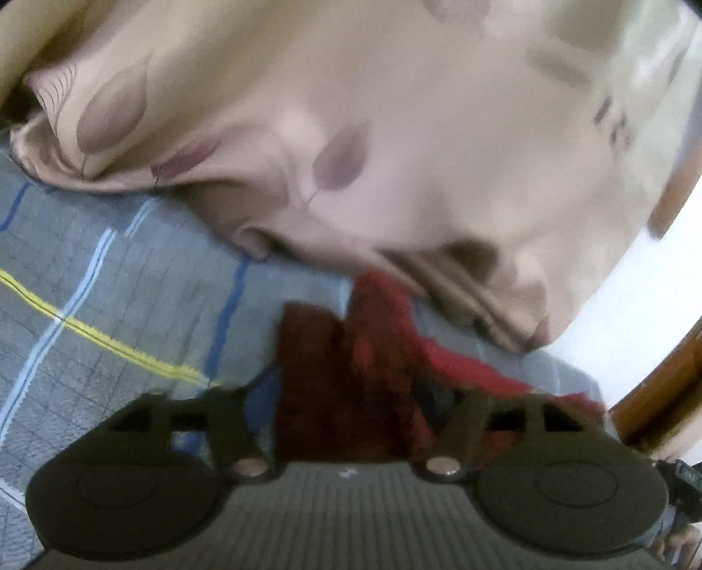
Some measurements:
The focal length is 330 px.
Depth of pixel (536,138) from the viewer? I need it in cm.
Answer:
It's 24.7 cm away.
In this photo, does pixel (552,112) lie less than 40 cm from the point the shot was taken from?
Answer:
yes
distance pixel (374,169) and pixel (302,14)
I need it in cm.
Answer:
Somewhere around 17.4 cm.
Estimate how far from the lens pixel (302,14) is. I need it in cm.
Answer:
Roughly 20.5 cm.
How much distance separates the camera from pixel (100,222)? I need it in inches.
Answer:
Approximately 7.4 in.
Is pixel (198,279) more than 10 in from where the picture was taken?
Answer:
no
